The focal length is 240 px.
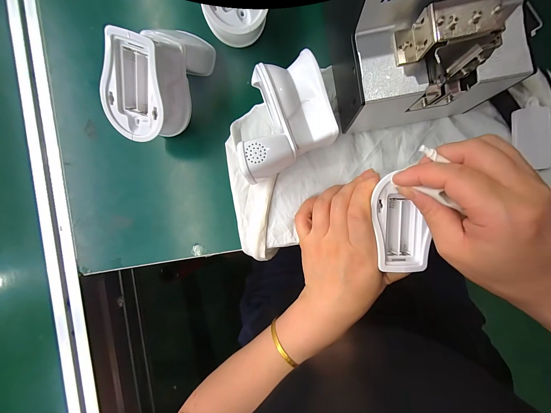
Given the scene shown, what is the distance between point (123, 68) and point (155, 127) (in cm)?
5.5

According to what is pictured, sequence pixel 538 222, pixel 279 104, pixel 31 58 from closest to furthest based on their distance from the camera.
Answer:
1. pixel 538 222
2. pixel 279 104
3. pixel 31 58

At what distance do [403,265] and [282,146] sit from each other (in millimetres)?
151

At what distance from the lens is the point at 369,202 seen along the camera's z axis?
8.01 inches

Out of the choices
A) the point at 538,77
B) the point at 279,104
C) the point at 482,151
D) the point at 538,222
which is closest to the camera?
the point at 538,222

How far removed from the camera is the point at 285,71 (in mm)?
218

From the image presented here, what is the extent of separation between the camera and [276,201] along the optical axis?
27.0cm

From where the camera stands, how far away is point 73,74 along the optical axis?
1.069ft

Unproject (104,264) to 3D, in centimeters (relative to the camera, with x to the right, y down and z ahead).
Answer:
(-24.0, 8.2, 33.2)

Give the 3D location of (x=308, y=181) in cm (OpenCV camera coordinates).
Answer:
(3.7, -2.8, 26.6)

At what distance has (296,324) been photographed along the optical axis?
0.247 m

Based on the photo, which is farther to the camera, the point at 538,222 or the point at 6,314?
the point at 6,314

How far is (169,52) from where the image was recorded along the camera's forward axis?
22.0 cm

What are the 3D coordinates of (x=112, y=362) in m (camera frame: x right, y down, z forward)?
(-0.224, 0.214, 0.326)

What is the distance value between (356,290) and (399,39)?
0.209m

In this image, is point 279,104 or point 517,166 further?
point 279,104

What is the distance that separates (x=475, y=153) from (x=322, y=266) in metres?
0.149

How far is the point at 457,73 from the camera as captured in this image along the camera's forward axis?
17.8 centimetres

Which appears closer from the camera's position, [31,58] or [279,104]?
[279,104]

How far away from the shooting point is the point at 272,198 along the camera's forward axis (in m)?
0.270

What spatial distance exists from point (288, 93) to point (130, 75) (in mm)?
147

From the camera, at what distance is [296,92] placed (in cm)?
21.7

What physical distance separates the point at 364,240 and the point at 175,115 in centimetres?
22.8
